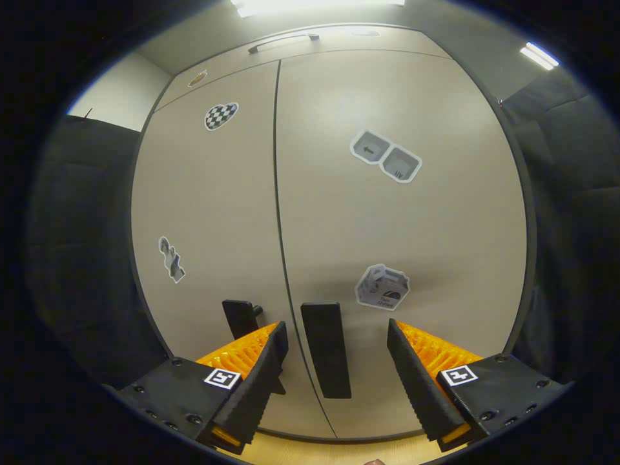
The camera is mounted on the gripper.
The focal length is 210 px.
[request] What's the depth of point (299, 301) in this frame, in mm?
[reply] Around 182 millimeters
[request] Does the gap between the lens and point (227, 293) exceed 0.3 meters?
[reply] Nope
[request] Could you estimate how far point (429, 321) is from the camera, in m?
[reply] Around 0.154 meters
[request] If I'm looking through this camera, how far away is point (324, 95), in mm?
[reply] Around 172 millimeters
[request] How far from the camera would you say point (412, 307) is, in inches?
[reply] Around 6.2 inches
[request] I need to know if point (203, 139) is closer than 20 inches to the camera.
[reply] Yep
